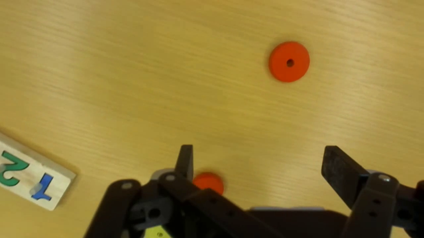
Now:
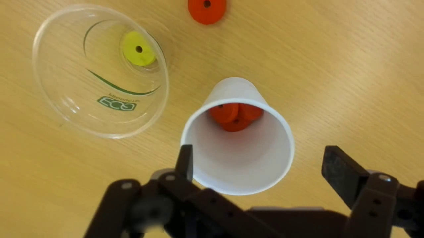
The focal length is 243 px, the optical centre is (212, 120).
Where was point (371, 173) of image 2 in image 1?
on the gripper
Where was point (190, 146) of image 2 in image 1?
on the gripper
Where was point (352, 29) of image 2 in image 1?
hidden
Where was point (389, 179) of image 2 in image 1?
on the gripper
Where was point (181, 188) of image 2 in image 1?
on the gripper
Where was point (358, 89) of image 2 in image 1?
hidden
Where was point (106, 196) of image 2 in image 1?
on the gripper
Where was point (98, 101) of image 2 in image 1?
out of view
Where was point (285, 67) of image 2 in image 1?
hidden
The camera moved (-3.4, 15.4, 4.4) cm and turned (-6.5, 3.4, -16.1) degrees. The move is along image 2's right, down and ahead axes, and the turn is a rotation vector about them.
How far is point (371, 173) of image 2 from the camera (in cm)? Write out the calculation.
Match in image 1: it moves with the camera, so can't triangulate
Depth by eye: about 12.1 cm
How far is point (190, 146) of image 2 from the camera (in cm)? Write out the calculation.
Match in image 1: it moves with the camera, so can't triangulate
Depth by eye: about 15.0 cm
